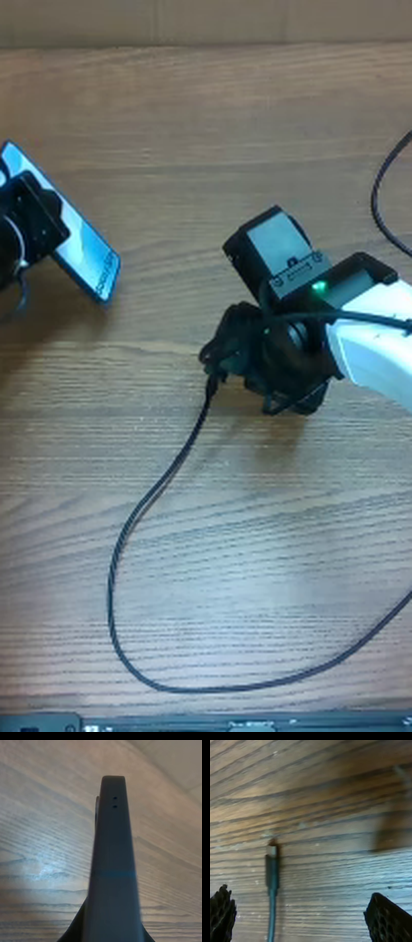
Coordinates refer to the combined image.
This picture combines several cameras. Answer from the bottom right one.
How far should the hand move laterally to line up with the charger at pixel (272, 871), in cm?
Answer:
Estimate: 2.2 centimeters to the left.
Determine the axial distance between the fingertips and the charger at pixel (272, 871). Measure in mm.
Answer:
That'd be 40 millimeters.
